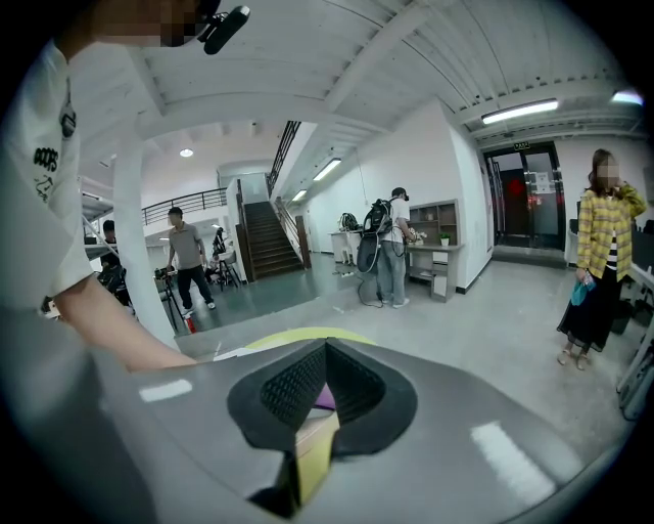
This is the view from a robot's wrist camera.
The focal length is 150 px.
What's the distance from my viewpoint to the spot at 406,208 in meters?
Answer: 1.64 m.
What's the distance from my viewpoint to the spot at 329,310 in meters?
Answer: 2.01 m.
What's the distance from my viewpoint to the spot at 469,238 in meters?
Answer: 1.64 m.
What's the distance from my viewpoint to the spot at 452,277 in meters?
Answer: 1.71 m.
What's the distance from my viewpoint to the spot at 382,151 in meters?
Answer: 2.37 m.
